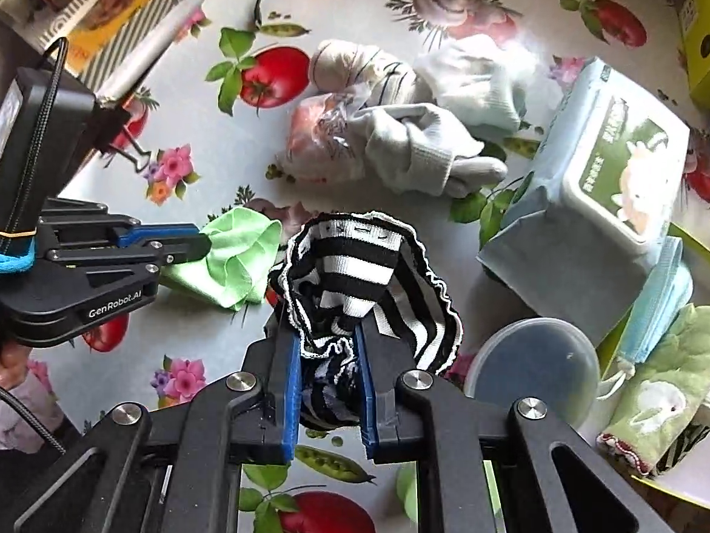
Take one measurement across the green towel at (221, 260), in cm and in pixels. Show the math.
Physical size ≈ 6.6 cm
Endpoints: (206, 299), (242, 207)
Size in the image = √((242 − 206)² + (299 − 207)²) = 99 px
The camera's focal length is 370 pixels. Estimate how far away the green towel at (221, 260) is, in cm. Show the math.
Distance = focal length × physical size / size in the image = 370 × 6.6 / 99 = 24.7 cm
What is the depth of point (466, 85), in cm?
22.3
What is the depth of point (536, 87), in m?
0.25
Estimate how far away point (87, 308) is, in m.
0.13
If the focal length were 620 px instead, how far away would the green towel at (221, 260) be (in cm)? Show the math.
Distance = focal length × physical size / size in the image = 620 × 6.6 / 99 = 41.3 cm
